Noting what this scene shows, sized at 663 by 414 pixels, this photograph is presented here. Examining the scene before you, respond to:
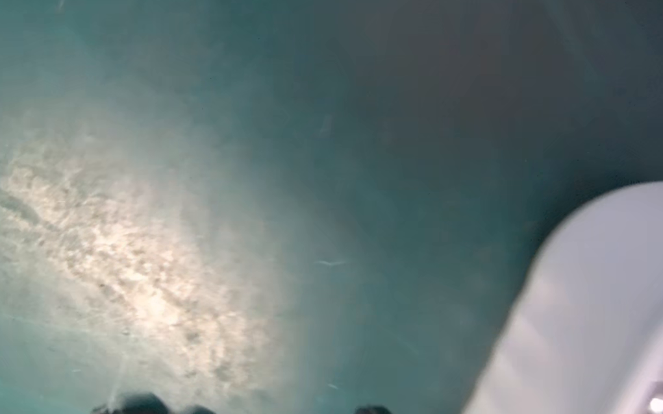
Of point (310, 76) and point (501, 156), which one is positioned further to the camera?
point (501, 156)

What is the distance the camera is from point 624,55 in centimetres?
17.8

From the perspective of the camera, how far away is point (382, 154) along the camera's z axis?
0.556ft

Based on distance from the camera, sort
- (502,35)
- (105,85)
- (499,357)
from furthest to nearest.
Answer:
(499,357) → (502,35) → (105,85)

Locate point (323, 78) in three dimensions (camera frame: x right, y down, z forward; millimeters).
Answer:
(-4, -43, 159)

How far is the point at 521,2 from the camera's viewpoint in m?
0.17

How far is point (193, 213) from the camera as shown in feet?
0.53

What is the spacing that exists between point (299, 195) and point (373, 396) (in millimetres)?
87

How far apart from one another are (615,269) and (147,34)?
163 mm

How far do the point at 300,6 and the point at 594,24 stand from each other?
0.10 meters

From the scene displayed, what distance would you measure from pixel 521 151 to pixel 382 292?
0.07 m

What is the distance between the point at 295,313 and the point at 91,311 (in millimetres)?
84

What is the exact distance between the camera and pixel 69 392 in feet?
0.55

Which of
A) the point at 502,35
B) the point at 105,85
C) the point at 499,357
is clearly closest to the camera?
the point at 105,85

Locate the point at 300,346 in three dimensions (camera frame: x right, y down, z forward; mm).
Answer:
(-14, 54, 182)

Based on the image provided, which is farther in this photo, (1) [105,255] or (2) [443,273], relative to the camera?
(2) [443,273]

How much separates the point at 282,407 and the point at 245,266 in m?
0.06

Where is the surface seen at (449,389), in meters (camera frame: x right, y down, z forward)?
(0.046, 0.071, 0.199)

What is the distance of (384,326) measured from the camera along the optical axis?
0.19 m

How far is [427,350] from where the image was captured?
0.19 m

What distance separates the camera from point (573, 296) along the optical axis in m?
0.16

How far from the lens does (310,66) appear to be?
157 millimetres

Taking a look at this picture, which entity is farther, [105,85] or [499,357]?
[499,357]
